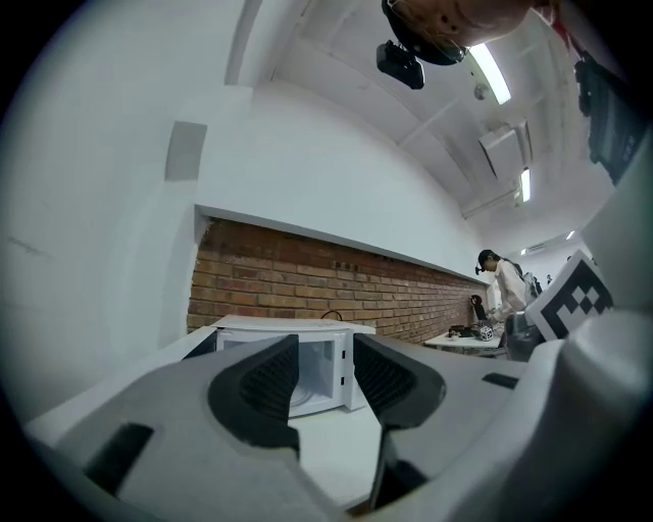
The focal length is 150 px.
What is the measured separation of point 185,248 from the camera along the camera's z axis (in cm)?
46.5

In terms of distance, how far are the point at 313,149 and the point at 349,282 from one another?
0.828 meters

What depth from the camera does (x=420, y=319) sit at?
3.780 feet

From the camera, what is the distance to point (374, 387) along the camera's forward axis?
0.264ft

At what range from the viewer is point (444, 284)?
4.977 ft

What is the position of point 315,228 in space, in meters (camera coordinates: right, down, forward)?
(-0.051, -0.153, 0.698)

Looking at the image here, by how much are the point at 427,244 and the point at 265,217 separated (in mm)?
1263

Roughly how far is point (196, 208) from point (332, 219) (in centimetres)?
60.9

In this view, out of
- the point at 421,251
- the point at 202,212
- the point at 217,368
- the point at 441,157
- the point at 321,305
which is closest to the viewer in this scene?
the point at 217,368

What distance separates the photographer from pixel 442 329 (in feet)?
4.288

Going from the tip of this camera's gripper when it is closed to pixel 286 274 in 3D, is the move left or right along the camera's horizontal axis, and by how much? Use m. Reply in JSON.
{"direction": "left", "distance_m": 0.207}

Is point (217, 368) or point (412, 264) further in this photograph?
point (412, 264)

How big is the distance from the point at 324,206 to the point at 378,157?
873 mm

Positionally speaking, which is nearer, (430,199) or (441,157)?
(430,199)

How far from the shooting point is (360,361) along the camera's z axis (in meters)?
0.097

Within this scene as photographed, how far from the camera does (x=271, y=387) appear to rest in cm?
7.3

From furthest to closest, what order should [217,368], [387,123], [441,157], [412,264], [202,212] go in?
[441,157]
[387,123]
[412,264]
[202,212]
[217,368]

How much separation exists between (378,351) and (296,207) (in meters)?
0.677

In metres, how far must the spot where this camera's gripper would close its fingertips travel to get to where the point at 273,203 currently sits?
0.637

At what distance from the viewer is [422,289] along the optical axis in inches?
49.69

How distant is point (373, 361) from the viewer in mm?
84

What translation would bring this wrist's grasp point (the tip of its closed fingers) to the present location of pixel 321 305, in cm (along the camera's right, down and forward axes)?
(-3.4, 17.5, 67.6)

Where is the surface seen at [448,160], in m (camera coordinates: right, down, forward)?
(1.904, -1.593, 1.773)

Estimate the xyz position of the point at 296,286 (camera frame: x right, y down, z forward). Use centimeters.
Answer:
(-15.1, 12.5, 74.7)

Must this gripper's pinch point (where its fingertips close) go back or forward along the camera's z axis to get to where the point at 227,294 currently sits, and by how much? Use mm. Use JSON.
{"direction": "forward", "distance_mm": 481}

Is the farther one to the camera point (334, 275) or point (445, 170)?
point (445, 170)

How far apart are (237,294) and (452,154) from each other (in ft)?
10.132
